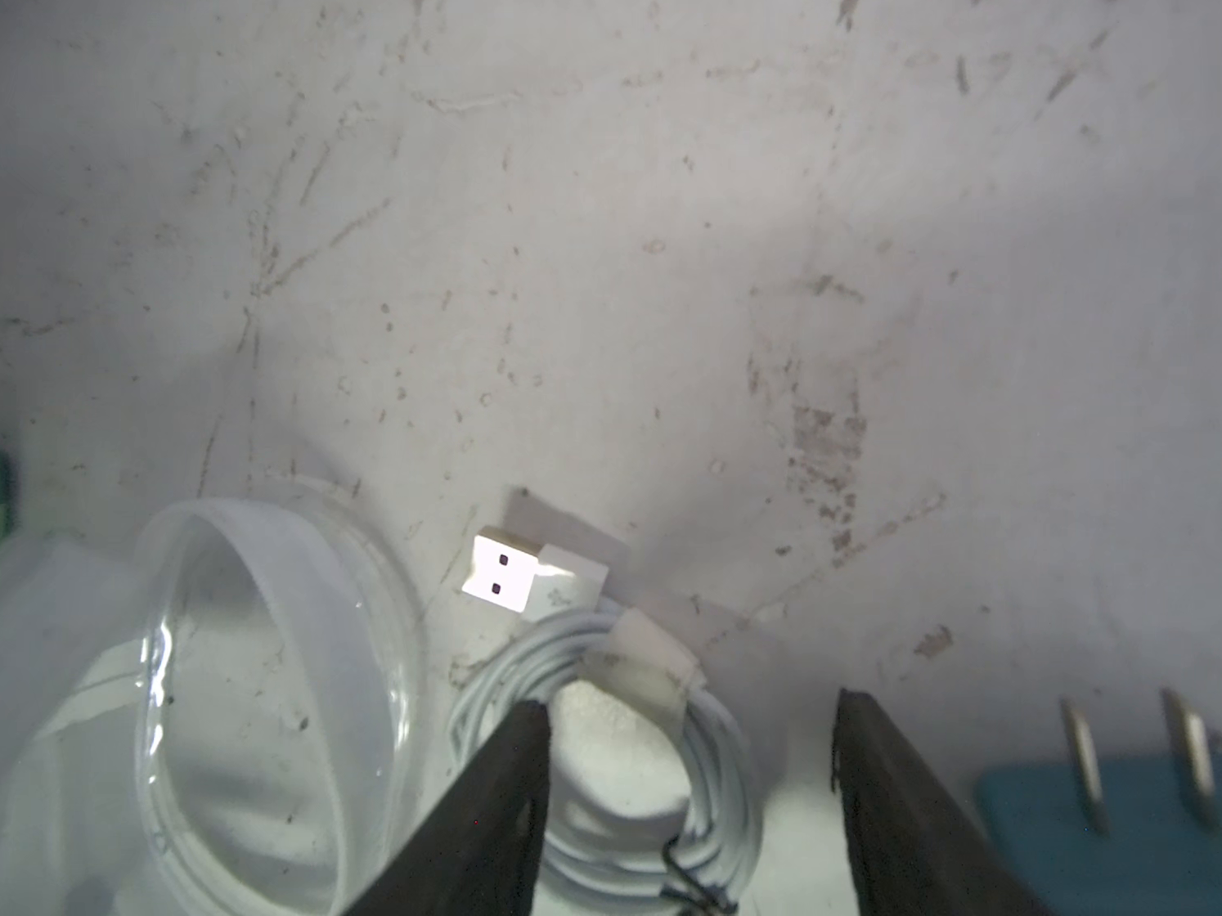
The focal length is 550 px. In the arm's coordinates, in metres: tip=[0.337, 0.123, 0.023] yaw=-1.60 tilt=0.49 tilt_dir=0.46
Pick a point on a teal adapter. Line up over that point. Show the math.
Teal adapter: at (1144, 836)
Where the gripper would land: (700, 703)
Gap right in the image ≈ 0.064 m
Gap up in the image ≈ -0.001 m
Image right, in the arm's axes = (cos(yaw), sin(yaw)) = (cos(-1.60), sin(-1.60)) = (-0.029, -1.000)
Image up, in the arm's axes = (-sin(yaw), cos(yaw)) = (1.000, -0.029)
Move = gap right · image right + gap up · image up = 0.064 · (-0.029, -1.000) + (-0.001) · (1.000, -0.029) = (-0.003, -0.064) m
Target = tip + move = (0.337, 0.123) + (-0.003, -0.064) = (0.334, 0.059) m
Distance to move = √((-0.003)² + (-0.064)²) = 0.064 m
Already lined up (within 0.02 m)? 0.064 ≥ 0.02, so no
